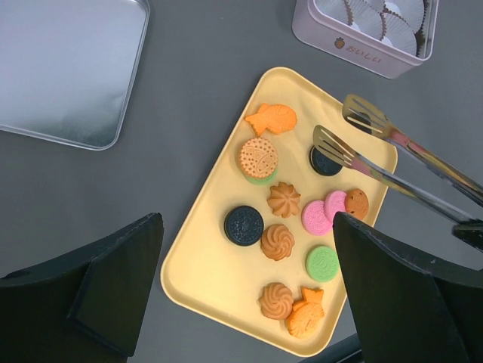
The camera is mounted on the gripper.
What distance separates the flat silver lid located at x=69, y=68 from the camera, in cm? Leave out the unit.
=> 30.4
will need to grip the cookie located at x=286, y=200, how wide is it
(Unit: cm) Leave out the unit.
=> 3.8
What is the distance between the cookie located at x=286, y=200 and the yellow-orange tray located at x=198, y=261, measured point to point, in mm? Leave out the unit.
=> 123
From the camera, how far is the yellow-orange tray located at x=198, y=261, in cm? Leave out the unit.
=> 32.4
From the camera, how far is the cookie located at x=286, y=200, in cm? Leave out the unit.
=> 35.0
